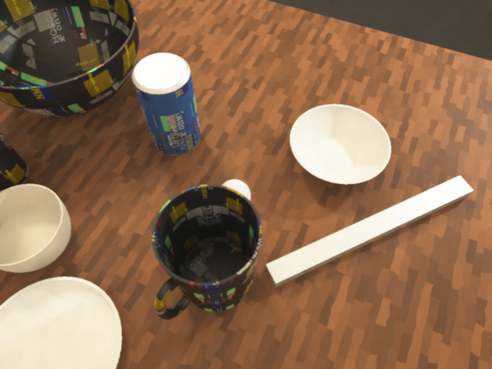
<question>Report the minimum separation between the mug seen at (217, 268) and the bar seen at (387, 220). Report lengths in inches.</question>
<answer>0.6</answer>
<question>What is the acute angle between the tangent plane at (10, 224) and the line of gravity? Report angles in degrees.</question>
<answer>89</answer>
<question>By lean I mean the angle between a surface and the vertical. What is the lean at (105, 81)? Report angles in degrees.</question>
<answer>11</answer>
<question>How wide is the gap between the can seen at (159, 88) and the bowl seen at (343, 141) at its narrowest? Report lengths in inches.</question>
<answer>4.8</answer>
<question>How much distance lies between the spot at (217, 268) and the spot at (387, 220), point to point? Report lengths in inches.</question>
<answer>8.2</answer>
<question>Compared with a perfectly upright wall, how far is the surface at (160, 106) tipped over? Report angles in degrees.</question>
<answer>0</answer>
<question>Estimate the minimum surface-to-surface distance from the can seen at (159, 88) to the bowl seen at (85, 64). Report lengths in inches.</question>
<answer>1.4</answer>
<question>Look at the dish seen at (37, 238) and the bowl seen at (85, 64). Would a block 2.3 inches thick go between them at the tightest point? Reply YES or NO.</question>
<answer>YES</answer>
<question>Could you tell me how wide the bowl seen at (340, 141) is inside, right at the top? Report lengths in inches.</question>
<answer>4.9</answer>
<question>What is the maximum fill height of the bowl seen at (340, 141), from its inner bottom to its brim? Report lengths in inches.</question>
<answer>1.1</answer>
